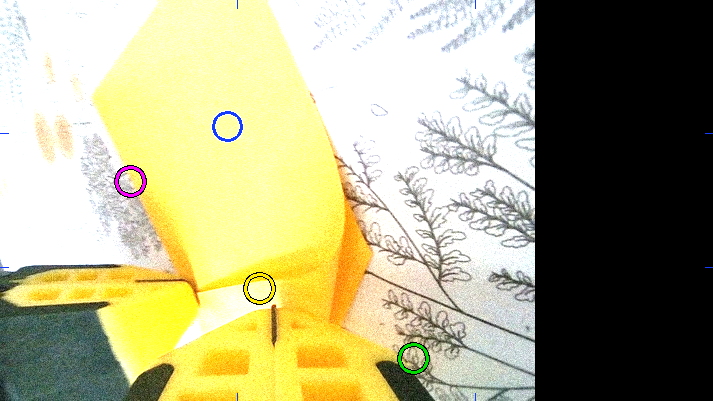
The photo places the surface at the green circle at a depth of 3.2in.
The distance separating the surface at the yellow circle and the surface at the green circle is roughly 1.9in.
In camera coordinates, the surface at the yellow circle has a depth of 4.2in.
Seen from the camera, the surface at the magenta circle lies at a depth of 6.1in.
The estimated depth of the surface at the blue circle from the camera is 4.0in.
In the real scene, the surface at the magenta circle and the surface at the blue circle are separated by 3.0in, point to point.
